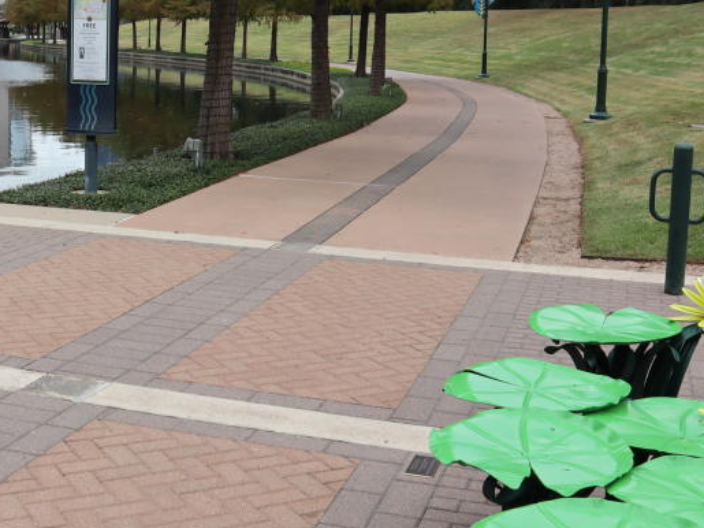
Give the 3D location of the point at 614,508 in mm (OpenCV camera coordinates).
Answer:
(694, 649, 2968)

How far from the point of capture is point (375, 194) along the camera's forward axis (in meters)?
11.8

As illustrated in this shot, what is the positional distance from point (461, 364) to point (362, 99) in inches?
785

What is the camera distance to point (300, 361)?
19.1ft

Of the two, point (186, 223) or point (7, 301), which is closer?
point (7, 301)

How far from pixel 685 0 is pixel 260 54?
22.8 m

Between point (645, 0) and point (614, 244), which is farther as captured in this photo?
point (645, 0)

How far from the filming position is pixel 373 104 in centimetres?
2367

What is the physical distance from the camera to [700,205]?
424 inches

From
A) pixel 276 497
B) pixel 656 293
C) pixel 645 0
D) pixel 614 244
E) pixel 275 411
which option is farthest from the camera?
pixel 645 0

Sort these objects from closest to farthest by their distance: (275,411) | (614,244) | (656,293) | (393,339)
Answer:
(275,411), (393,339), (656,293), (614,244)

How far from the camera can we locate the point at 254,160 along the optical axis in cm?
1390

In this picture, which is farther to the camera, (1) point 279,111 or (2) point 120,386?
(1) point 279,111

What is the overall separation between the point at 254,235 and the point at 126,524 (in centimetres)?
561

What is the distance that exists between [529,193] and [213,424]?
318 inches

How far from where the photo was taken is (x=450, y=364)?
19.2ft

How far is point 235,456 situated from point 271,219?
18.8 feet

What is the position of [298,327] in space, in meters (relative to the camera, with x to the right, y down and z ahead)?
(-0.34, 0.39, 6.48)

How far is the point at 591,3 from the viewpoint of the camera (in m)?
67.0

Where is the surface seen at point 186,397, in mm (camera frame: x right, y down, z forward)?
(-826, 659, 5125)

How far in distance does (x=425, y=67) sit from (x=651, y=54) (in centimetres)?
1264

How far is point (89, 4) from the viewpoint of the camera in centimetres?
1052

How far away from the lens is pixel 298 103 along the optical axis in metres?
30.1
